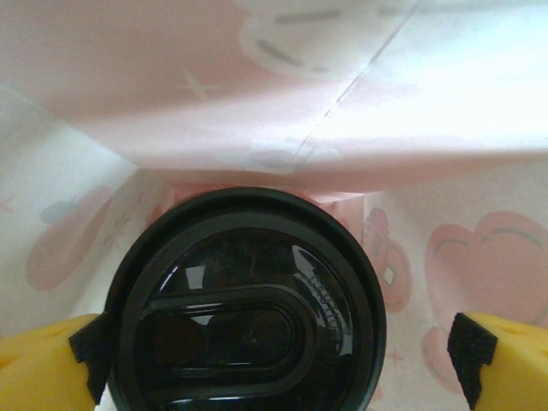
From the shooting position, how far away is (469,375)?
8.5cm

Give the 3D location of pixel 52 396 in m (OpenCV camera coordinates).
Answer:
(-0.047, 0.041, 0.071)

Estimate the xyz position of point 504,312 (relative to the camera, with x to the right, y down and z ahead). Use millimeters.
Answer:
(70, 32, 101)

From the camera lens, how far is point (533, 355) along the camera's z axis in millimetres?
66

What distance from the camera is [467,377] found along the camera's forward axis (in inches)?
3.37

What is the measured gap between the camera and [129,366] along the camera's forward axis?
0.323 feet

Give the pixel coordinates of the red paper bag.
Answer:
[428, 128]

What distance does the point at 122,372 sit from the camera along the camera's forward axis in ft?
0.32

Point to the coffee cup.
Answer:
(245, 299)

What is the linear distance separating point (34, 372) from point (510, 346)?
9.7cm

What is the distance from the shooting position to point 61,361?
0.07m

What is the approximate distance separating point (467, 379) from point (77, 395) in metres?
0.10

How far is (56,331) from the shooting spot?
8.0 centimetres

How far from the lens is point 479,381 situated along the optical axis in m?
0.08
